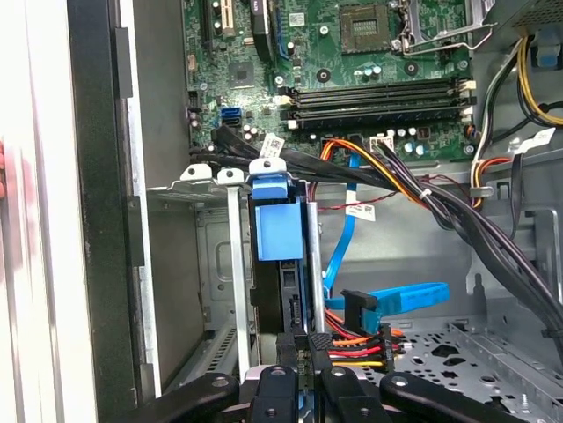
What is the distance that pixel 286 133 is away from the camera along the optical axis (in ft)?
0.991

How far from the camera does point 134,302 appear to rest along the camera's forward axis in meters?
0.154

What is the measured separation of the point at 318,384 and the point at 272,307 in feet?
0.189

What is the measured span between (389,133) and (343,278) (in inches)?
5.23

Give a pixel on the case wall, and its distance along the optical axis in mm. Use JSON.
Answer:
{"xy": [98, 221], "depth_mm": 151}

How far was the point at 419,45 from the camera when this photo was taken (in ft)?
0.956

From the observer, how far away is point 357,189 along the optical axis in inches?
10.24

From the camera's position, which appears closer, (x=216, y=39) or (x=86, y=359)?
(x=216, y=39)

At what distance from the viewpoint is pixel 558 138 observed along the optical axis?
20.8 cm

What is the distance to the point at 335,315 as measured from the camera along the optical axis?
21.9 cm

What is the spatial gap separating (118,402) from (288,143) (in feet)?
0.731

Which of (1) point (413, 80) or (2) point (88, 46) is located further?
(1) point (413, 80)

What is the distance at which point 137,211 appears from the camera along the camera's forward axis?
15.6cm

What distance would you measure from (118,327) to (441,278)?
270mm

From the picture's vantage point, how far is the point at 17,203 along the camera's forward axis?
1.102 ft

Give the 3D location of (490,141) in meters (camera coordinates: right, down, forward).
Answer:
(0.180, -0.063, 0.295)

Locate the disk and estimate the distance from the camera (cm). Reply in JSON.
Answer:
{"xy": [280, 231], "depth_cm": 16.3}

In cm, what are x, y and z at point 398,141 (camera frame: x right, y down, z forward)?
(10.2, -6.3, 29.6)

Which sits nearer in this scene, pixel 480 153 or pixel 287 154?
pixel 287 154
